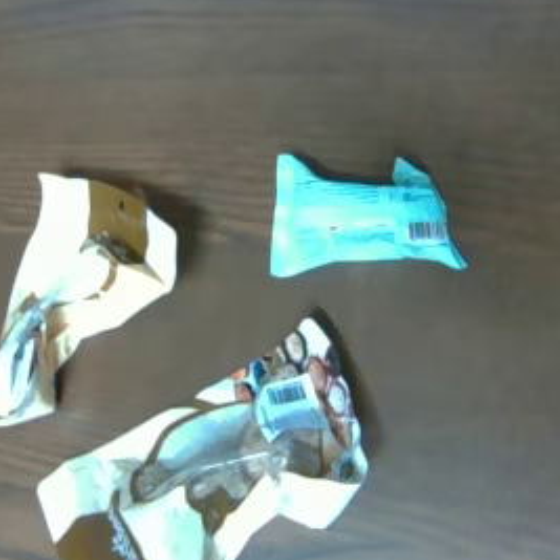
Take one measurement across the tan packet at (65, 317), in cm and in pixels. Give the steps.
Real size ≈ 17.8 cm
Opposite edges: (16, 422), (124, 192)
Size in pixels = √((124 - 16)² + (422 - 192)²) = 254 px
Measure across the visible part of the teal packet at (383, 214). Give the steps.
Real size ≈ 11.0 cm
Opposite edges: (275, 214), (445, 214)
Size in pixels = 445 - 275 = 170 px
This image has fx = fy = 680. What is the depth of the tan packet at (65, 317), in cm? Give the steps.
Distance from the camera = focal length · real size / size in pixels = 680 · 17.8 / 254 = 47.7 cm
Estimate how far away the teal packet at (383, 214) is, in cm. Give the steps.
Distance from the camera = focal length · real size / size in pixels = 680 · 11.0 / 170 = 44.0 cm
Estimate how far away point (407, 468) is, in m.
0.411
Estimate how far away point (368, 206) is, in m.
0.435
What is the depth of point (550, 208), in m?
0.442
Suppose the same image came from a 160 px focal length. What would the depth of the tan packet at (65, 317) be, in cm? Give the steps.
Distance from the camera = focal length · real size / size in pixels = 160 · 17.8 / 254 = 11.2 cm
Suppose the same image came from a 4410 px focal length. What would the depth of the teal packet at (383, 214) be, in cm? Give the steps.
Distance from the camera = focal length · real size / size in pixels = 4410 · 11.0 / 170 = 285.4 cm
